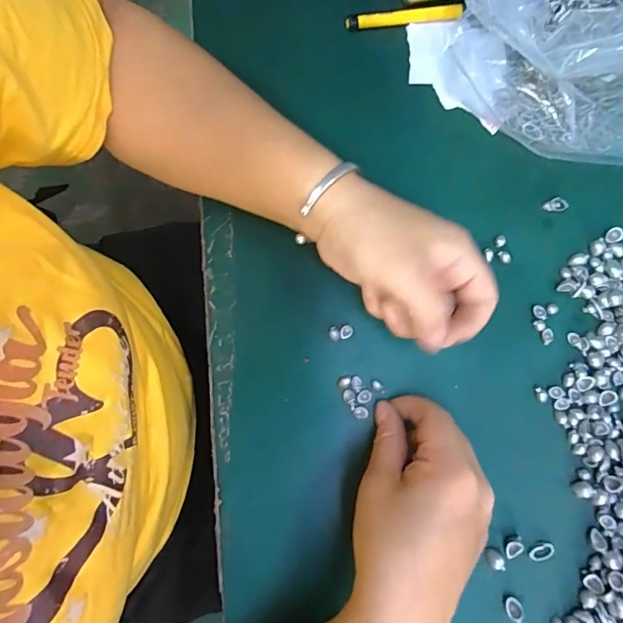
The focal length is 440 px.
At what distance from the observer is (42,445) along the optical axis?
0.726 feet

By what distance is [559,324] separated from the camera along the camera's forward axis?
0.953ft

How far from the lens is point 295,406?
29.9 centimetres

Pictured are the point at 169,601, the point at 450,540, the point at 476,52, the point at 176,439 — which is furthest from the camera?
the point at 169,601

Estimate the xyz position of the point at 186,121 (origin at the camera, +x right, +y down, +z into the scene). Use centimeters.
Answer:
(-6.9, -10.9, 24.9)

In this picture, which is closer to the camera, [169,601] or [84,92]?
[84,92]

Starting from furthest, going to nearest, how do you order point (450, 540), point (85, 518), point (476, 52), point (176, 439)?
point (176, 439)
point (476, 52)
point (85, 518)
point (450, 540)

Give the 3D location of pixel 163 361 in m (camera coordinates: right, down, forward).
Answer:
(-0.107, 0.035, 0.343)

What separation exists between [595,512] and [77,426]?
312 mm

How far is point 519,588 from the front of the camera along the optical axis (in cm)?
28.0

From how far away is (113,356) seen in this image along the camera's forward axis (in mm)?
249

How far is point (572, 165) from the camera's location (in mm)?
300

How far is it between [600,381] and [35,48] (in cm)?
37.0

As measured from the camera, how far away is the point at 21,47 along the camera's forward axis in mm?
199

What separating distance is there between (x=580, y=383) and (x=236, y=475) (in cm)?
23.6

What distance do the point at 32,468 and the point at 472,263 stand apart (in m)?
0.23

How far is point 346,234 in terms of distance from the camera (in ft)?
0.73

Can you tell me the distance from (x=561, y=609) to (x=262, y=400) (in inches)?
9.08

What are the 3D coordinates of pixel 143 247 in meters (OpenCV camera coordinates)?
(-0.169, -0.068, 0.465)

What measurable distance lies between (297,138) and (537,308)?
19.7 centimetres

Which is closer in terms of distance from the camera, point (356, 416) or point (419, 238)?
point (419, 238)

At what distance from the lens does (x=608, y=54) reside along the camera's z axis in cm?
23.9

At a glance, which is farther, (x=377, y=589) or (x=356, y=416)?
(x=356, y=416)
